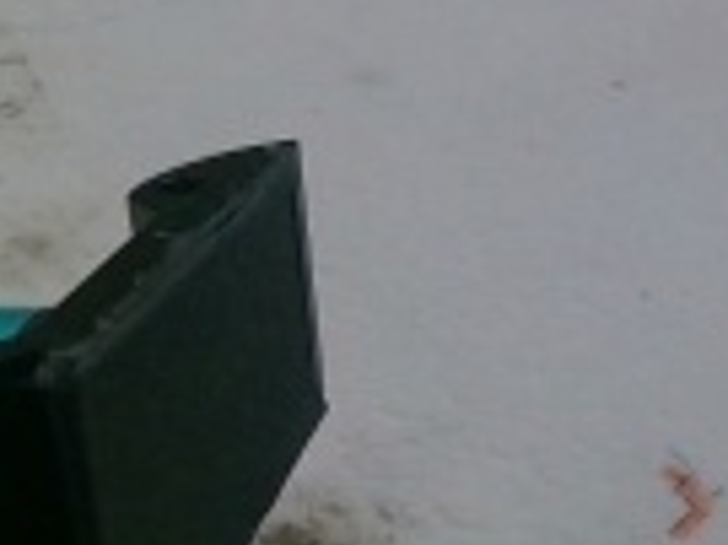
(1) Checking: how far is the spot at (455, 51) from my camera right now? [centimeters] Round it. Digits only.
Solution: 23
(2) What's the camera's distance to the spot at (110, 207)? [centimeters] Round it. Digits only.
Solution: 20
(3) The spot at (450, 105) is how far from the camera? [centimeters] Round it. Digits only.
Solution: 21
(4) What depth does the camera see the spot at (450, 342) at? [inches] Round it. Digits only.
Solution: 7
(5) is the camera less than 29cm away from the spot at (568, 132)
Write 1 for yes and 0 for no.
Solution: 1
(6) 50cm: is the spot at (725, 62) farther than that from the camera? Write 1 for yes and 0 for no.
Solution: 0
